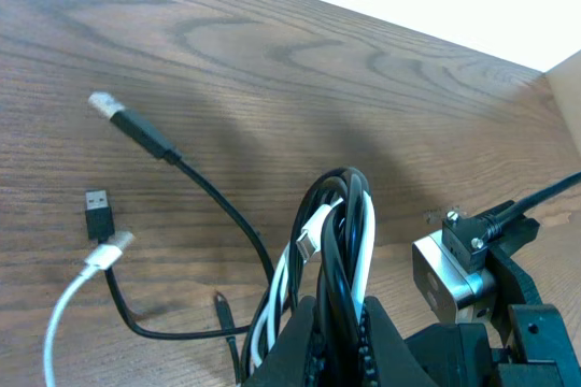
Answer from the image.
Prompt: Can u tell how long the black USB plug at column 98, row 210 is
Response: Approx. 3.8 cm.

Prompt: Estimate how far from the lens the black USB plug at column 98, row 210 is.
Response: Approx. 24.2 cm.

